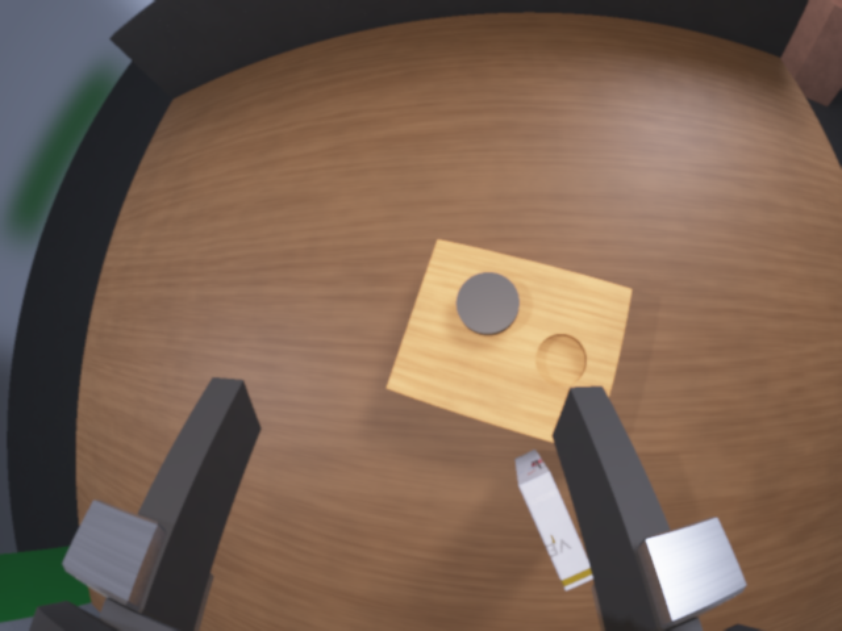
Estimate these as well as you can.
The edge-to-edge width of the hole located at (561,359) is 4.0 cm.
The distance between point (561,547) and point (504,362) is 13.9 cm.
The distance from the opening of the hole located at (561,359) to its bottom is 0.8 cm.
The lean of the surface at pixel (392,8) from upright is 0 deg.
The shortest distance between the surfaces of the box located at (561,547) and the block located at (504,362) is 1.1 cm.
